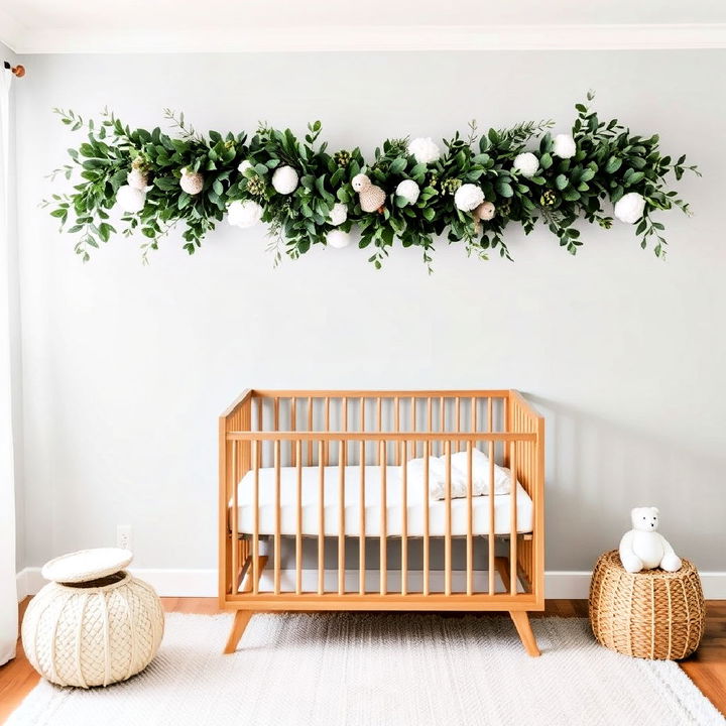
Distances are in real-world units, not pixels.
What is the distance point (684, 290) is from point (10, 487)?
260 cm

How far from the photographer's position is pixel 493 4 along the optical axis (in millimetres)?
2633

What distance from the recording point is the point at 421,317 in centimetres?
297

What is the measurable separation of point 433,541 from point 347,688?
0.76 m

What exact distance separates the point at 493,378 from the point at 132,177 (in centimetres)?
157

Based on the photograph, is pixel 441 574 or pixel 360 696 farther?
pixel 441 574

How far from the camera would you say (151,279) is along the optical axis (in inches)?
117

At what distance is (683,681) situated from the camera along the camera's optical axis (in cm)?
233

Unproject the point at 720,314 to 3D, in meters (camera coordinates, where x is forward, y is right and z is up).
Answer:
(2.93, 1.41, 0.19)

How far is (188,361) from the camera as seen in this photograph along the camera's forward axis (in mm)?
2994

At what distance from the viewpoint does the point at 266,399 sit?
2.99 metres

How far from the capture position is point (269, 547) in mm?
3062

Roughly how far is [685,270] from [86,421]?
2.47 meters

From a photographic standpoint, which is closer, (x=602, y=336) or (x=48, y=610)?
(x=48, y=610)

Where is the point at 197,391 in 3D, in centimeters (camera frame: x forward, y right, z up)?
(301, -67, -12)

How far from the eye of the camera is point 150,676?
2354 millimetres

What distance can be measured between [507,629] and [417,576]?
17.5 inches

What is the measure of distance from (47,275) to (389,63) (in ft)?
5.22

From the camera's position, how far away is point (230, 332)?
2.98m

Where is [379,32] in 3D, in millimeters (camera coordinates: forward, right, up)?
(2846, 64, 1264)
